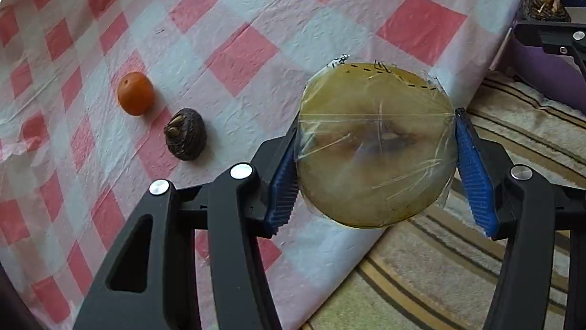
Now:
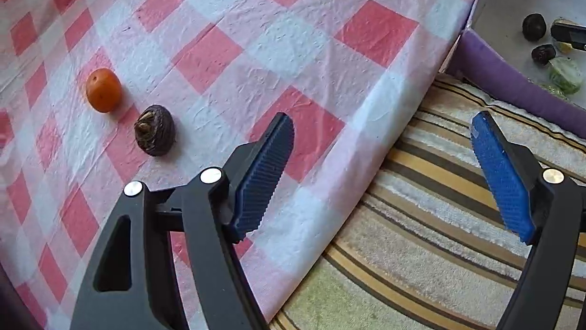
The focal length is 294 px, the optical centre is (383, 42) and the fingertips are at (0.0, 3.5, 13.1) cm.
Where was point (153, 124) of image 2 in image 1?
[183, 128]
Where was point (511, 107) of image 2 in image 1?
[566, 108]
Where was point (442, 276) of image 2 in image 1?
[481, 299]
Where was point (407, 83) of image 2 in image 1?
[455, 82]
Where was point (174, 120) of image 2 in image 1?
[206, 124]
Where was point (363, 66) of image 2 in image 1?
[407, 64]
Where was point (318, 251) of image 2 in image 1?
[350, 265]
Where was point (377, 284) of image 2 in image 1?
[411, 304]
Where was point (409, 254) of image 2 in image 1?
[449, 274]
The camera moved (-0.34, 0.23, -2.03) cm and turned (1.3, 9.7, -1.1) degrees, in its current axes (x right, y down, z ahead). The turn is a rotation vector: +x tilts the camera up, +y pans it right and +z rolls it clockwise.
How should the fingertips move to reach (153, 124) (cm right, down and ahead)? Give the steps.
Same point in image 1: (183, 128)
Lens distortion: too large to triangulate
Depth by eye ~ 16.6 cm
Right of the camera ~ -17.4 cm
Down from the camera ~ 6.2 cm
From the fingertips = (right, down, depth) - fingertips = (-17.4, 6.2, 16.6) - (0.0, 3.5, 13.1) = (-17.4, 2.7, 3.5) cm
Between the fingers? no
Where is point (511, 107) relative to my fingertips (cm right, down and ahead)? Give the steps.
Same point in image 1: (566, 108)
Lens distortion: too large to triangulate
Depth by eye ~ 24.7 cm
Right of the camera ~ 11.8 cm
Down from the camera ~ 6.0 cm
From the fingertips = (right, down, depth) - fingertips = (11.8, 6.0, 24.7) - (0.0, 3.5, 13.1) = (11.8, 2.5, 11.6) cm
Between the fingers? no
